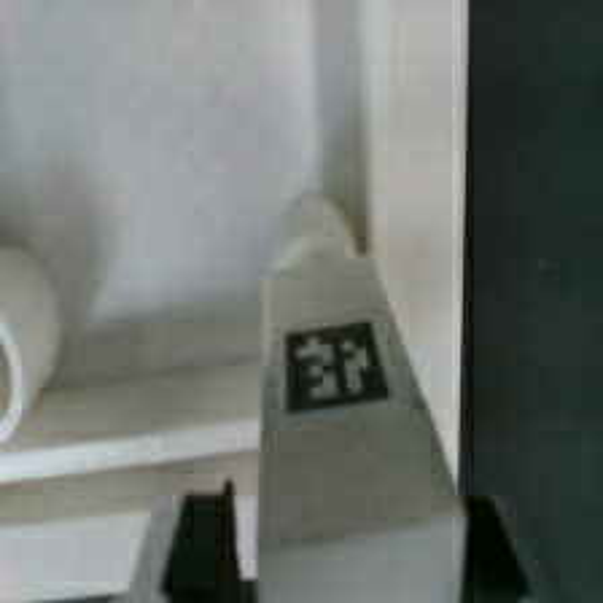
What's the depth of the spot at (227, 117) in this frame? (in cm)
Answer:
The spot at (227, 117) sits about 15.3 centimeters away.
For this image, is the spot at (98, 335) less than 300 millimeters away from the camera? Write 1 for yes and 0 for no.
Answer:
1
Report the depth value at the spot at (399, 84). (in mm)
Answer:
Somewhere near 123 millimeters.
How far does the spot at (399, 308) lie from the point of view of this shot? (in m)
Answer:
That's 0.138 meters.
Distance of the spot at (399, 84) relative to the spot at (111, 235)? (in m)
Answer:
Just about 0.112 meters.
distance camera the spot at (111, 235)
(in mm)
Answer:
Roughly 164 millimeters from the viewpoint.
